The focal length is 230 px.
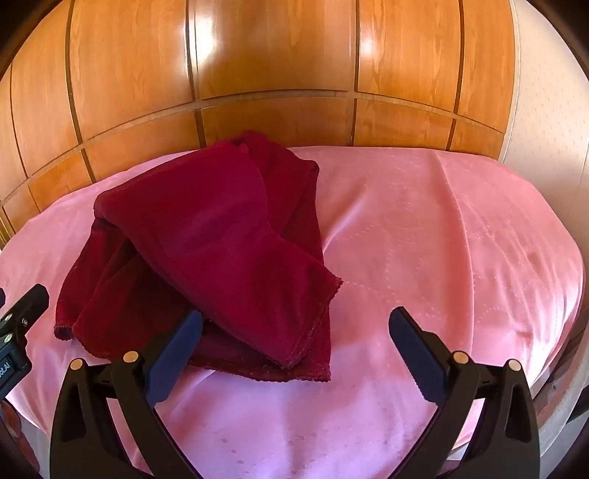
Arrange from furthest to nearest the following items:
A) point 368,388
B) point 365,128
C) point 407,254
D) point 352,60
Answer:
point 365,128
point 352,60
point 407,254
point 368,388

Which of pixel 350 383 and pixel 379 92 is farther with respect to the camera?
pixel 379 92

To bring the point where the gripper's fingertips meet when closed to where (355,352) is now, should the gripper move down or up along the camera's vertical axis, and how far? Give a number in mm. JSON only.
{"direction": "down", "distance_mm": 58}

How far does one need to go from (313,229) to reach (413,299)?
147mm

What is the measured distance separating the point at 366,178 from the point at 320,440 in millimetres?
399

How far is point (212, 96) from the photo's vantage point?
1.485 feet

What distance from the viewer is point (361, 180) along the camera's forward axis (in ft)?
1.269

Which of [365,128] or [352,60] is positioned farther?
[365,128]

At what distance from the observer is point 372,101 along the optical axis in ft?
1.661

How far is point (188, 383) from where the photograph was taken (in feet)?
0.515

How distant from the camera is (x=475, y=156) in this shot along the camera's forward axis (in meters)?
0.541

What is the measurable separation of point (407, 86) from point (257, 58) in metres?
0.416

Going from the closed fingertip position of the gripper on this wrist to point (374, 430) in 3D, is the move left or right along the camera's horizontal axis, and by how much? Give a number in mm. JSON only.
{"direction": "right", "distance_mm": 64}

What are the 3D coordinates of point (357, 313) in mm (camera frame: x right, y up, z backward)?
(62, -65, -212)

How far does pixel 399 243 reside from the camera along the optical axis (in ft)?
0.906

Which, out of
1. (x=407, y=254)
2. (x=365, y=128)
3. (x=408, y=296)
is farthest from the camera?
(x=365, y=128)

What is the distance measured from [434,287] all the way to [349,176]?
0.256 metres

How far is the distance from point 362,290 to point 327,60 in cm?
54.3

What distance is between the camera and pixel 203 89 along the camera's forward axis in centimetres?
43.4

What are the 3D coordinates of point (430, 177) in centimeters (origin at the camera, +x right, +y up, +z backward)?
(29.0, 14.6, -40.7)

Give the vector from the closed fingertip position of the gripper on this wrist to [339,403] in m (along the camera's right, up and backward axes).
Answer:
(0.036, -0.091, -0.022)

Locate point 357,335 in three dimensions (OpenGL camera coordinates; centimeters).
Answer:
(5.9, -8.2, -19.6)

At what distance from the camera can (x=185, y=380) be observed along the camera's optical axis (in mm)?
159

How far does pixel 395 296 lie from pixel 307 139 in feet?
1.625

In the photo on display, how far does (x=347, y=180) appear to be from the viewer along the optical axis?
15.27 inches

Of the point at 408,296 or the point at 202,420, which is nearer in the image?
the point at 202,420

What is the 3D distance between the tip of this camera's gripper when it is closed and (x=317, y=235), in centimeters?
15.9
